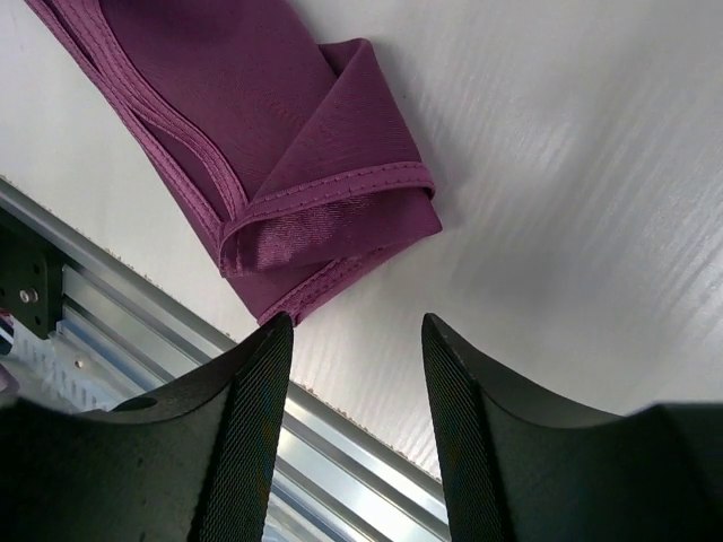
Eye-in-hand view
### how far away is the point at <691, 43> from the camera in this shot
4.3 inches

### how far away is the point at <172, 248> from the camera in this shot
8.7 inches

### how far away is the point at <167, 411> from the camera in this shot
2.7 inches

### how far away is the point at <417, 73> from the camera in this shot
5.6 inches

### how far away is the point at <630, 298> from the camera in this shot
5.2 inches

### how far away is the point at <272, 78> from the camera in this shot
5.9 inches

